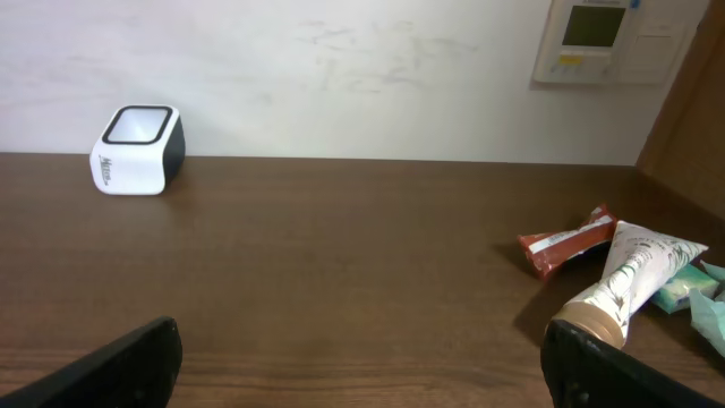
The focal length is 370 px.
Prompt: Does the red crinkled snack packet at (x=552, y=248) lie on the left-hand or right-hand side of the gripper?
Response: right

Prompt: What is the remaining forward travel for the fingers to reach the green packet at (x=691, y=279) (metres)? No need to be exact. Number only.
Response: 0.21

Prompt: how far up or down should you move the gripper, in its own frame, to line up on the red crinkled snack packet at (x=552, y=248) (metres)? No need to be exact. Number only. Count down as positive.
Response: +0.13

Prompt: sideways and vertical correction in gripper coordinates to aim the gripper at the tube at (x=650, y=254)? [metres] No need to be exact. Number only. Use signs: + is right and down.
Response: (+0.26, +0.11)

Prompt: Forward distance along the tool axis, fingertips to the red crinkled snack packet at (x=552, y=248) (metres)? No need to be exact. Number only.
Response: 0.25

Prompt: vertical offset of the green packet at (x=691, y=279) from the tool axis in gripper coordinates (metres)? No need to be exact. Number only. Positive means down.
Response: +0.13

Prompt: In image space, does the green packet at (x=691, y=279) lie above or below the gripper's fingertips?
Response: above

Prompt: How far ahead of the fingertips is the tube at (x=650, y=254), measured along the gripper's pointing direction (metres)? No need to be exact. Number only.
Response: 0.21

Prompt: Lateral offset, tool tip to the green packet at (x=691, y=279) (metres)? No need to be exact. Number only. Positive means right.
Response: +0.31

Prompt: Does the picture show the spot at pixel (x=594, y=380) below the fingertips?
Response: yes

